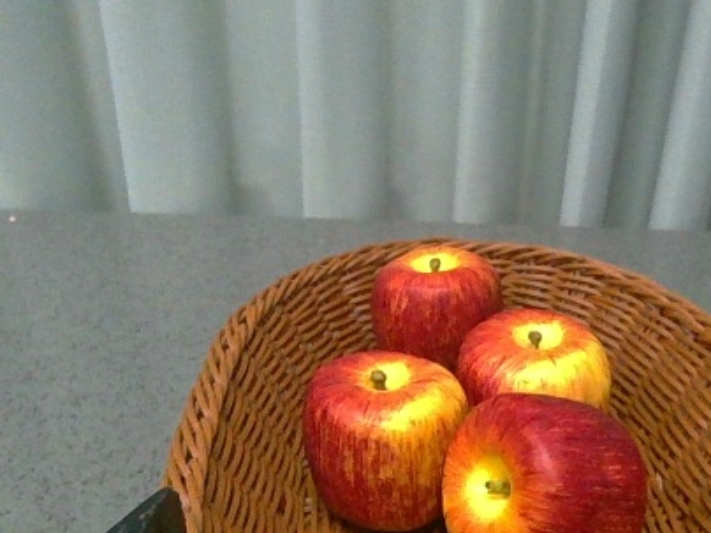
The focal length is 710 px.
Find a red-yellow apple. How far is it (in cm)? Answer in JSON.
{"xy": [546, 482], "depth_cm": 22.2}
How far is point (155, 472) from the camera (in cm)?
33.7
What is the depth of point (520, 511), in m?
0.226
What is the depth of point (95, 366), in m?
0.419
